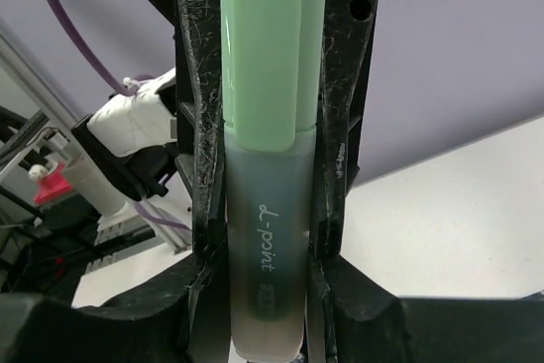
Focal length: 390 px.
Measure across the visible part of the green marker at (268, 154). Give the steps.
Actual span ≈ 2.3 cm
Endpoints: (226, 154), (313, 154)
Span in pixels = 313 − 226 = 87 px
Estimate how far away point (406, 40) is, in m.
0.70
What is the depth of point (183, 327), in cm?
6.6
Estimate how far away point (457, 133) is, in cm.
83.4
